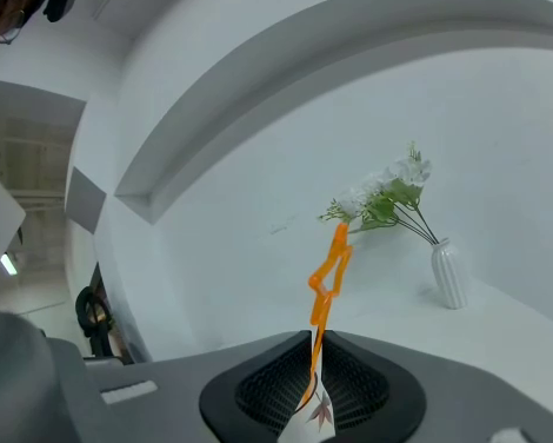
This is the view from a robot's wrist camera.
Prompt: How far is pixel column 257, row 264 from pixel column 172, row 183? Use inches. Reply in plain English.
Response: In the real scene, pixel column 257, row 264 and pixel column 172, row 183 are separated by 20in, point to point.

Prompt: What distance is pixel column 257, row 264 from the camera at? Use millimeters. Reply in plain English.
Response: The camera sees pixel column 257, row 264 at a depth of 505mm.

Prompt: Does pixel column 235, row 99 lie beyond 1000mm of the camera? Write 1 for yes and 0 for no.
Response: 0

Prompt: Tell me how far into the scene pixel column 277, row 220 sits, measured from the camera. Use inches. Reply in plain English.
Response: Pixel column 277, row 220 has a depth from the camera of 19in.

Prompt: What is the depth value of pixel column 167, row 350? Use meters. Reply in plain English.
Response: In this image, the depth of pixel column 167, row 350 is roughly 0.56m.

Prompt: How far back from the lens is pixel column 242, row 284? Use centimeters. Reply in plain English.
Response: Pixel column 242, row 284 has a depth from the camera of 53cm.

